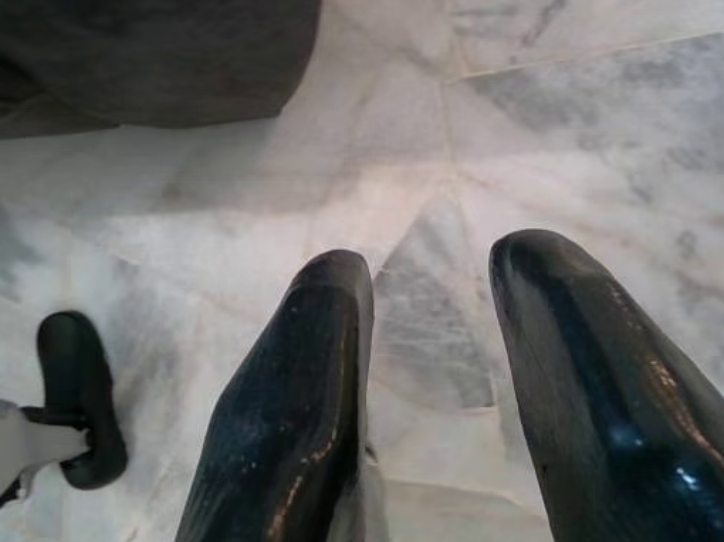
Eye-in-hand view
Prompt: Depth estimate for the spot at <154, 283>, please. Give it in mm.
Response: 628 mm

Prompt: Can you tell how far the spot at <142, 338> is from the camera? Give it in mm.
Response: 633 mm

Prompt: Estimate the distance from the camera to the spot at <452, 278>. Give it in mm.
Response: 629 mm

